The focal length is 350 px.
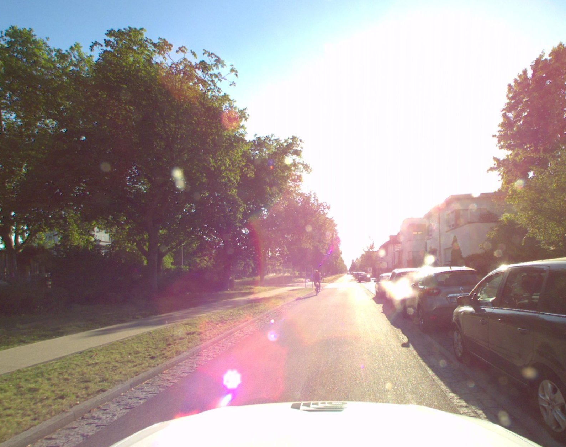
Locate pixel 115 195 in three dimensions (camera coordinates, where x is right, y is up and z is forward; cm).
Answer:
(-612, 94, 1365)

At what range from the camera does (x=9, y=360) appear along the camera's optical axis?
19.9 ft

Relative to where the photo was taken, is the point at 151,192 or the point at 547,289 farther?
the point at 151,192

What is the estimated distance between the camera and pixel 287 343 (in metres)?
7.17

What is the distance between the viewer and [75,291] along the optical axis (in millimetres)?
14451

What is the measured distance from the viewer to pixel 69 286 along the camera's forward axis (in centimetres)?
1446

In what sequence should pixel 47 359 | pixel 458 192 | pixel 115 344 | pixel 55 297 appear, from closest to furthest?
1. pixel 47 359
2. pixel 115 344
3. pixel 55 297
4. pixel 458 192

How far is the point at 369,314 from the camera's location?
36.9ft

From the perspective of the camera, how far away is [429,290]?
7880 millimetres

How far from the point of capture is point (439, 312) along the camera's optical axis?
7.54 meters

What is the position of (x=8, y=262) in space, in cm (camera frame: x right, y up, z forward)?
(-1527, -233, 2078)

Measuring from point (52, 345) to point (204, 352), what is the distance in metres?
3.04

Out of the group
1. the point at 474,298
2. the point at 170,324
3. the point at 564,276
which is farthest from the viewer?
the point at 170,324

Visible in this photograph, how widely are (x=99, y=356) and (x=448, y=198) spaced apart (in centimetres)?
2956

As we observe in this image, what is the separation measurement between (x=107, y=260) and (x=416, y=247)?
4376 cm

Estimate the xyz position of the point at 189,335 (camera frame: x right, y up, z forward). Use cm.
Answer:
(-228, -273, 841)

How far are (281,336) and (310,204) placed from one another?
27.9 meters

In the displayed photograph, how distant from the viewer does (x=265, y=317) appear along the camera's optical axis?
38.9ft

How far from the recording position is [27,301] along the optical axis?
464 inches

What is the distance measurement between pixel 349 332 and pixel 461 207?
2516 cm

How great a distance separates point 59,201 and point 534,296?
17056 mm

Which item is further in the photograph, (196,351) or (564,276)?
(196,351)

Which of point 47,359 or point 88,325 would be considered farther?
point 88,325
